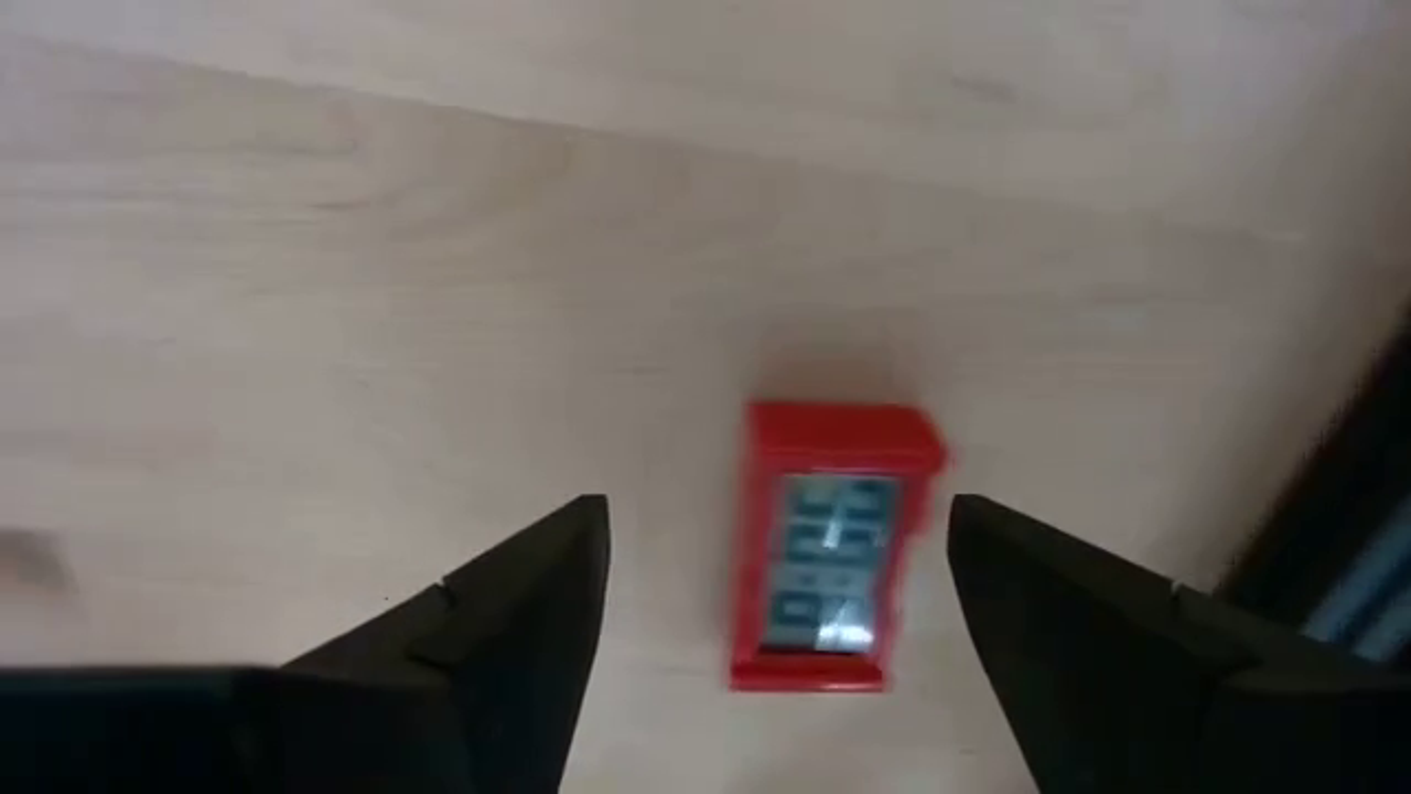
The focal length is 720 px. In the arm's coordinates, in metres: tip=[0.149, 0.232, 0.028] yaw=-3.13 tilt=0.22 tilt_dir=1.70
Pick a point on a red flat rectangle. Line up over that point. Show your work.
Red flat rectangle: pixel (836, 543)
Where the gripper would land: (766, 449)
Error right in the picture ~ 0.015 m
Error up in the picture ~ -0.021 m
Picture right, in the arm's axes = (cos(yaw), sin(yaw)) = (cos(-3.13), sin(-3.13)) = (-1.000, -0.012)
Picture up, in the arm's axes = (-sin(yaw), cos(yaw)) = (0.012, -1.000)
Move = error right * picture right + error up * picture up = 0.015 * (-1.000, -0.012) + (-0.021) * (0.012, -1.000) = (-0.015, 0.021) m
Target = tip + move = (0.149, 0.232) + (-0.015, 0.021) = (0.134, 0.253) m
Distance to move = sqrt((-0.015)**2 + 0.021**2) = 0.026 m
Lined up before moving (within 0.02 m)? 0.026 >= 0.02, so no
